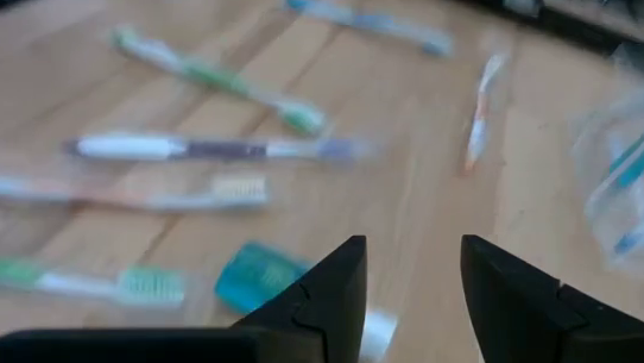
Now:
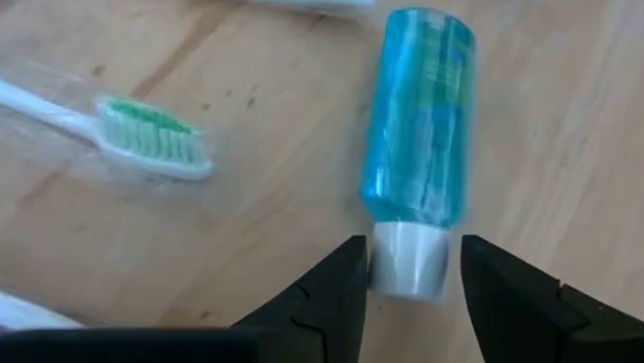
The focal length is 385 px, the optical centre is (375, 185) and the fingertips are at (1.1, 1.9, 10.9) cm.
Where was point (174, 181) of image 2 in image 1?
[161, 313]
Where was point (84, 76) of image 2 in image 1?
[102, 267]
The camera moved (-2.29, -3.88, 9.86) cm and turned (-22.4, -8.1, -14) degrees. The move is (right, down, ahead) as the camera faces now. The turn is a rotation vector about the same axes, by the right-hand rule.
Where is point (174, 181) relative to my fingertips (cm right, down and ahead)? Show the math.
In image 1: (161, 313)
Lens distortion: small
With the camera's turn undone = (161, 313) rotated by (22.4, 8.1, 14) degrees = (227, 112)
Disparity in y = 112 - 181 = -69 px
Pixels from centre = 112 - 185 = -73 px
Depth = (focal length * move down - pixels from centre * move ahead) / disparity = (385 * (-3.88) - (-73) * 9.86) / (-69) = (-1493.8 - (-719.78)) / (-69) = -774.02 / (-69) = 11.2 cm
Right of the camera = (x - centre x) * depth / focal length = (174 - 375) * 11.2 / 385 = -5.8 cm
Down from the camera = (y - centre y) * depth / focal length = (181 - 185) * 11.2 / 385 = -0.1 cm
From the fingertips = (right, down, depth) - fingertips = (-5.8, -0.1, 11.2) - (1.1, 1.9, 10.9) = (-6.9, -2.0, 0.3) cm
Would the fingertips close on that exact spot? no
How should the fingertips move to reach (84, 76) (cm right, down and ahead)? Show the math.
In image 1: (102, 267)
Lens distortion: small
With the camera's turn undone = (102, 267) rotated by (22.4, 8.1, 14) degrees = (178, 57)
Disparity in x = 178 - 84 = 94 px
Pixels from centre = 178 - 375 = -197 px
Depth = (focal length * move right - pixels from centre * move ahead) / disparity = (385 * (-2.29) - (-197) * 9.86) / 94 = (-881.65 - (-1942.42)) / 94 = 1060.77 / 94 = 11.3 cm
Right of the camera ≈ -8.7 cm
Down from the camera ≈ -3.2 cm
From the fingertips = (right, down, depth) - fingertips = (-8.7, -3.2, 11.3) - (1.1, 1.9, 10.9) = (-9.8, -5.1, 0.4) cm
Would the fingertips close on that exact spot? no
